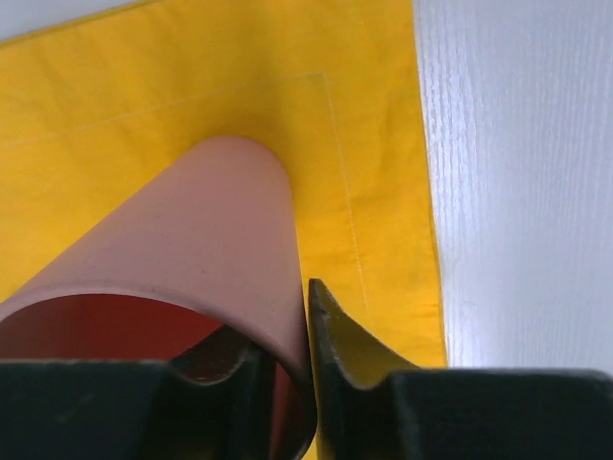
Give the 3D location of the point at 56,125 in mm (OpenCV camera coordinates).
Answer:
(-124, -52, 194)

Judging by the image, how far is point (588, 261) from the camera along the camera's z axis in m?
0.22

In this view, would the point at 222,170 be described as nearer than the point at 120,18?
Yes

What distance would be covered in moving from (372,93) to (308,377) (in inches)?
5.35

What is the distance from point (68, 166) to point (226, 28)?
0.11 meters

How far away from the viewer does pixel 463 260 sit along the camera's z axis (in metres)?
0.23

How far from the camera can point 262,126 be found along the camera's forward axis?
0.630ft

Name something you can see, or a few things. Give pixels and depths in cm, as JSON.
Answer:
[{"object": "table", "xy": [526, 167], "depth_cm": 19.8}, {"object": "cloth", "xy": [132, 86], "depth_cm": 18.5}]

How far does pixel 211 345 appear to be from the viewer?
85mm

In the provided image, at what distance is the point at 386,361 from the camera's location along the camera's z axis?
0.250ft

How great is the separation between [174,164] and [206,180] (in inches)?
1.27

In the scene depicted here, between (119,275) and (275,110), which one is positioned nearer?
(119,275)

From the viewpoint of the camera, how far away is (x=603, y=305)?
0.777 ft

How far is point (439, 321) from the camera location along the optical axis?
24.6 cm

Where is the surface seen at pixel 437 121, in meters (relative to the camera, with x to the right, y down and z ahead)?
(0.062, -0.052, 0.189)

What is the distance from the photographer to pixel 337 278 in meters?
0.23

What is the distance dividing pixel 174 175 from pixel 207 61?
7.1 centimetres

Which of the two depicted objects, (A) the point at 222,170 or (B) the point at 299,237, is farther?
(B) the point at 299,237
